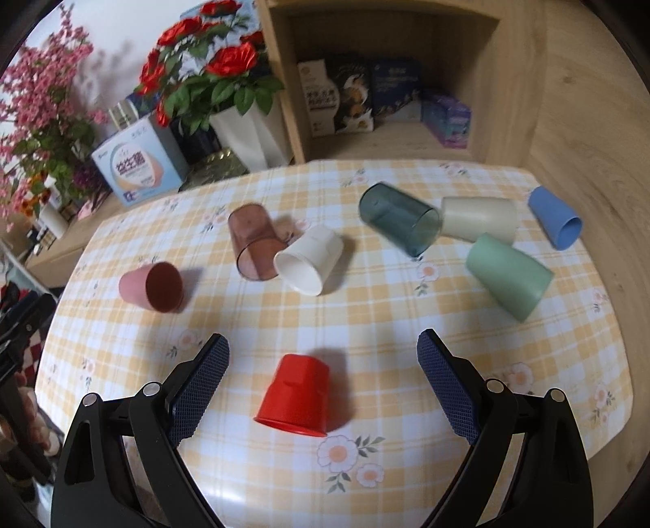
In camera coordinates, the point at <498, 188> has a depth of thirty-eight centimetres.
In camera coordinates, the point at <403, 254> has a depth of thirty-two centimetres.
In camera coordinates, the point at <493, 256> has a depth of twenty-three centimetres.
In camera coordinates, the point at <362, 392> has a depth of twenty-two centimetres.
In camera coordinates, the point at <477, 394> has a depth of six centimetres.
